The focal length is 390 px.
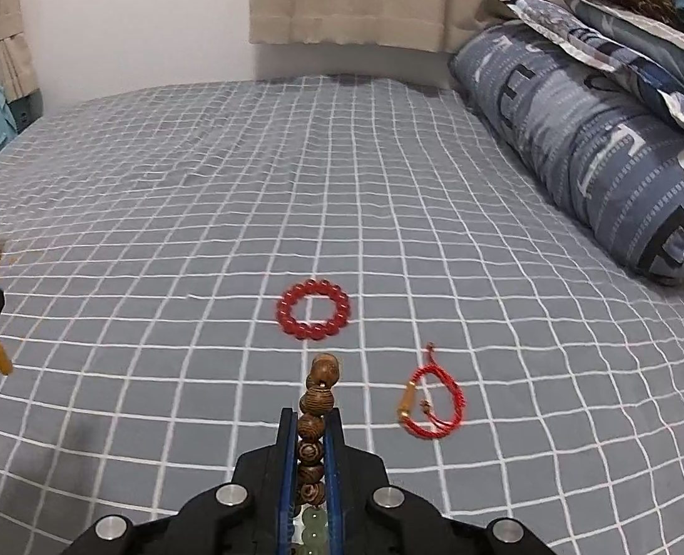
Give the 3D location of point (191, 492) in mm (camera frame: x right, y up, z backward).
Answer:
(-100, -142, -215)

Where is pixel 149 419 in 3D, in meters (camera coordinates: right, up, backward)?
(-0.149, -0.107, -0.256)

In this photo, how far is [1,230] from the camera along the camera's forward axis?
50.5 cm

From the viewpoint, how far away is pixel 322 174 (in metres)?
0.657

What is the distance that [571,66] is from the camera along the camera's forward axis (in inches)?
23.10

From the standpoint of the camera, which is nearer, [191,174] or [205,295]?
[205,295]

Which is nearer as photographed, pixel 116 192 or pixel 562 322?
pixel 562 322

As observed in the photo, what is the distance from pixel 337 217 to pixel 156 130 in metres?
0.635

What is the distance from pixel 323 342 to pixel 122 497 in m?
0.211

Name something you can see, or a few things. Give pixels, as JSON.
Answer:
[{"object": "brown wooden bead bracelet", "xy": [318, 404]}, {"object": "red bead bracelet", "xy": [313, 312]}, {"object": "red string bracelet", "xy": [432, 404]}]

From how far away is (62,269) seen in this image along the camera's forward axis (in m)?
0.407

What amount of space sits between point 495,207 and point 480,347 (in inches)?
13.42

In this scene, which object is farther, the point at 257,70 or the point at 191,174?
the point at 257,70

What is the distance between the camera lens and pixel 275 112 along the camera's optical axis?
2.972 ft

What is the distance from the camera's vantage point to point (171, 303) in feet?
1.197

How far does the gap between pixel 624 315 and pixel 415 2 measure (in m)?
0.896

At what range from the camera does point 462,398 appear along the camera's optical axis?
0.281 m

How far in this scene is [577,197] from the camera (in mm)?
559
